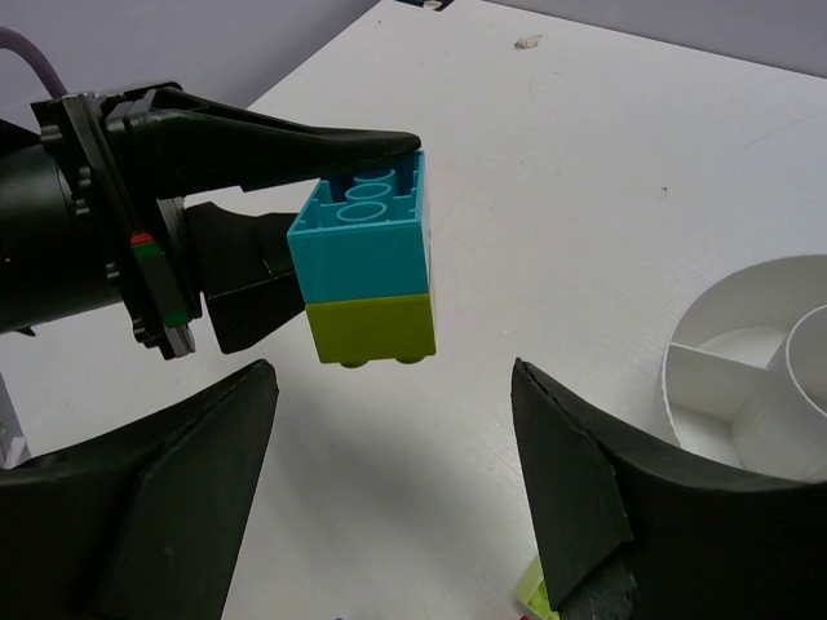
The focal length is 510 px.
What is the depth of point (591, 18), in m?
0.55
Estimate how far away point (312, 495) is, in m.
0.35
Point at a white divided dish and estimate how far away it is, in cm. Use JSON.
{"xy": [742, 390], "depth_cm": 24.2}
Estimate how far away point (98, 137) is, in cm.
13.0
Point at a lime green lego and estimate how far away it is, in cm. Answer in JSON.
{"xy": [357, 332], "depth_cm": 13.0}
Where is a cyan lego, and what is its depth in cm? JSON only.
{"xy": [357, 238], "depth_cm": 11.7}
